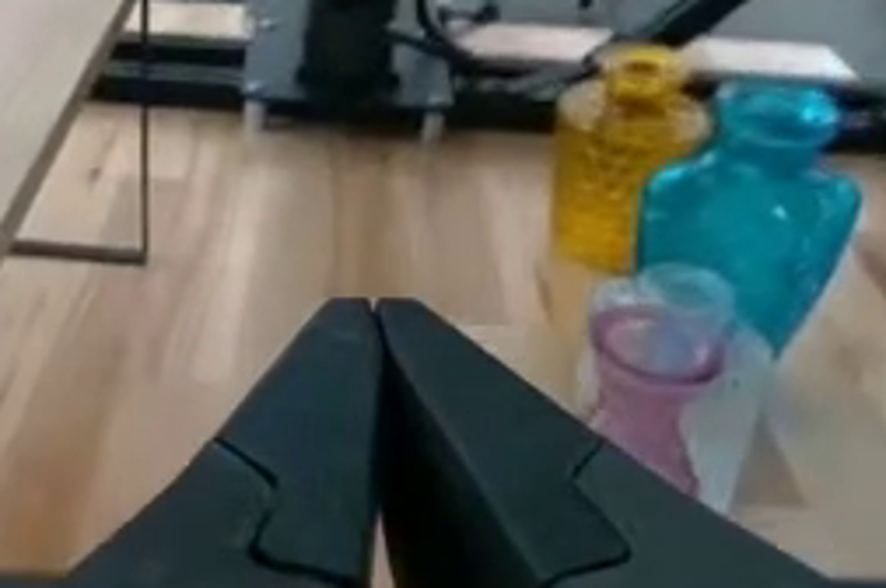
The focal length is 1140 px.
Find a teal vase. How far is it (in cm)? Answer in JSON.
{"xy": [751, 211], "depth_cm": 43.6}
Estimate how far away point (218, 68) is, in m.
0.717
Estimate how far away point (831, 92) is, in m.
0.729
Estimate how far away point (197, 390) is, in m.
0.465
